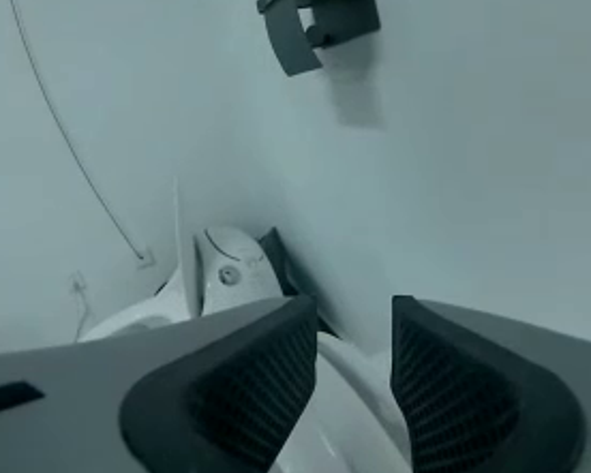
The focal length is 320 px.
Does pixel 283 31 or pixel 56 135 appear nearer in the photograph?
pixel 283 31

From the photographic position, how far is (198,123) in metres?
1.342

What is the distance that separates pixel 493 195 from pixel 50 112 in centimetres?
153.9

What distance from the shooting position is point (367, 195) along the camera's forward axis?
1.881 feet

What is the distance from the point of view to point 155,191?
138.4 centimetres

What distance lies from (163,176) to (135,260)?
39.8cm

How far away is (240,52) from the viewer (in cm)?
90.8

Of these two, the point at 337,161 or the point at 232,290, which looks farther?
the point at 232,290

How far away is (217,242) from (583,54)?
2.689ft

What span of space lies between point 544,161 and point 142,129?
141.3 cm

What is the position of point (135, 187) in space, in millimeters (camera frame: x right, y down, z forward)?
(-687, -182, 1351)

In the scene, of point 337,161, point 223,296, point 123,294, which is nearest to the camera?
point 337,161

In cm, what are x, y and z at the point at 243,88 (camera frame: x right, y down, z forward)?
(-19.7, -50.1, 104.7)

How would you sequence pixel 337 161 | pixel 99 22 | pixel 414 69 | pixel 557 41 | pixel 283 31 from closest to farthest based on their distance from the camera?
pixel 557 41 < pixel 414 69 < pixel 283 31 < pixel 337 161 < pixel 99 22

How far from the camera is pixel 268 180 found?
118.5 cm

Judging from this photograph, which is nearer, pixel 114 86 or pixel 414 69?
pixel 414 69

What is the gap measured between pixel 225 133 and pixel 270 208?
0.403 meters

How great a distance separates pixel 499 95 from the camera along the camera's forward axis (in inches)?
9.69

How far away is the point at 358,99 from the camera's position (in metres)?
0.463

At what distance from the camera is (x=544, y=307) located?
1.042 ft

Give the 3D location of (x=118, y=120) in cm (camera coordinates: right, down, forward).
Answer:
(-75.1, -43.6, 123.6)

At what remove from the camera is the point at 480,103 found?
0.890 ft

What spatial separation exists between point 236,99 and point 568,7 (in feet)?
3.904
